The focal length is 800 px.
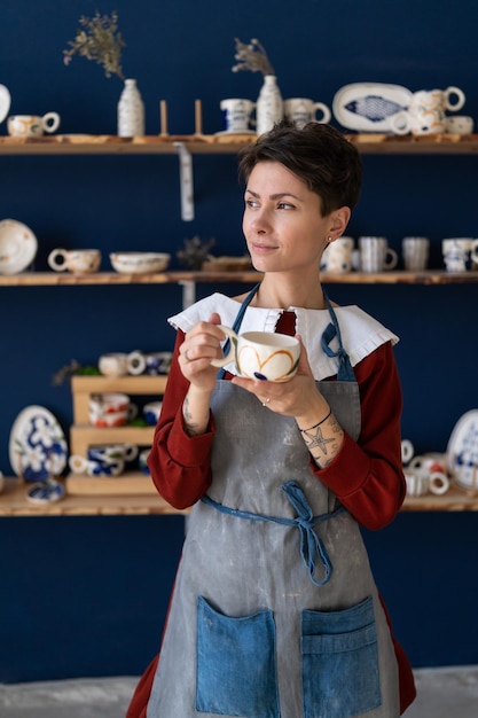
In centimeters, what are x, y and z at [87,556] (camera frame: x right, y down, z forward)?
(-48, 62, 253)

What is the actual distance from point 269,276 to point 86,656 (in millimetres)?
1709

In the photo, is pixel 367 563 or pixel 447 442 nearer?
pixel 367 563

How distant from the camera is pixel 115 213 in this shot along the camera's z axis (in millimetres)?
2352

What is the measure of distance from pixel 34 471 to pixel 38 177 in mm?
869

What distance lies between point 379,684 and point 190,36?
69.4 inches

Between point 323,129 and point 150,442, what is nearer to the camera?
point 323,129

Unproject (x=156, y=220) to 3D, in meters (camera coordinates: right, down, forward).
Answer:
(-0.24, -0.41, 2.36)

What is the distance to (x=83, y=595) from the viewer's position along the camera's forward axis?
254cm

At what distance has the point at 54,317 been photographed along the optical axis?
2.40 meters

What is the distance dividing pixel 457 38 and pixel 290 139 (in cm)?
134

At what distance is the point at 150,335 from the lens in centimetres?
241

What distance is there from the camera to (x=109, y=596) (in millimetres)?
2543

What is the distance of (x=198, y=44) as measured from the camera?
7.46 feet

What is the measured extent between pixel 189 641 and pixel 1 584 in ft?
4.49

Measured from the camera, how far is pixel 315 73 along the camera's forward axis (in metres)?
2.30

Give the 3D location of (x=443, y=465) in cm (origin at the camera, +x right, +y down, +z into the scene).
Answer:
(60, 31, 235)

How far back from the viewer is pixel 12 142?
2.06 metres

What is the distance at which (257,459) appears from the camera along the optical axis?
52.1 inches

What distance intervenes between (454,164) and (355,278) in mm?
546

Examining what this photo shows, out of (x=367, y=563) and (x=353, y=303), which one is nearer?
(x=367, y=563)
